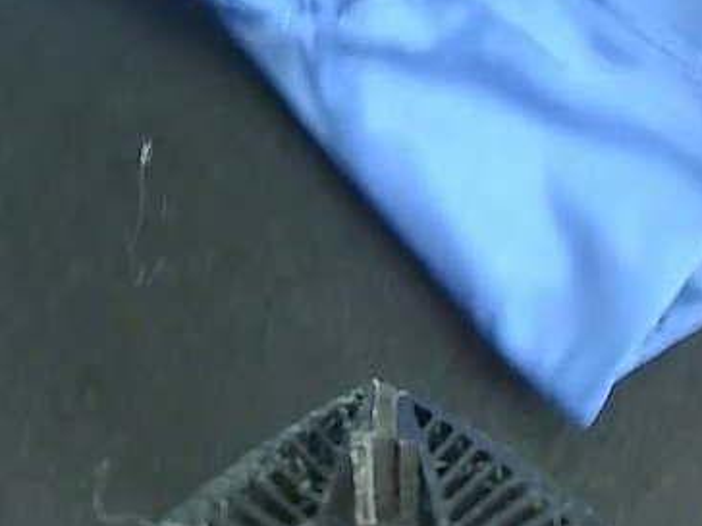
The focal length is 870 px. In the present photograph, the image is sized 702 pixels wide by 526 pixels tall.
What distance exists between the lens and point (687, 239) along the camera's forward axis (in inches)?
9.94

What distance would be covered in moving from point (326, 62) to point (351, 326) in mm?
79

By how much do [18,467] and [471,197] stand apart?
0.544 ft

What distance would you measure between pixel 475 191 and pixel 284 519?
16.3 cm

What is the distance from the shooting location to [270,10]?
0.804 ft

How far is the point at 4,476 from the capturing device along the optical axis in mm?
287

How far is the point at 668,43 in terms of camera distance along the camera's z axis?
0.252 meters

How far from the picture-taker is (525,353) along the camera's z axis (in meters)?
0.258

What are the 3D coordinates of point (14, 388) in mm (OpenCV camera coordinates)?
(-104, 39, 282)

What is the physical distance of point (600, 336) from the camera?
25.4 cm

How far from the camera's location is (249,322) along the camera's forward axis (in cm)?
27.1

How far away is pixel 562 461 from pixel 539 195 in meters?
0.087

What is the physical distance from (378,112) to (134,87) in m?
0.071

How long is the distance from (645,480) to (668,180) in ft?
0.321

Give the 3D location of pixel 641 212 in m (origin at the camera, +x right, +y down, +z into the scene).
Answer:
(0.085, -0.015, 0.253)

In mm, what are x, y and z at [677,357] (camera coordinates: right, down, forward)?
(103, 30, 269)

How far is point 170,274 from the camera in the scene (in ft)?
0.887

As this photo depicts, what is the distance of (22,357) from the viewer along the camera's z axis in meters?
0.280
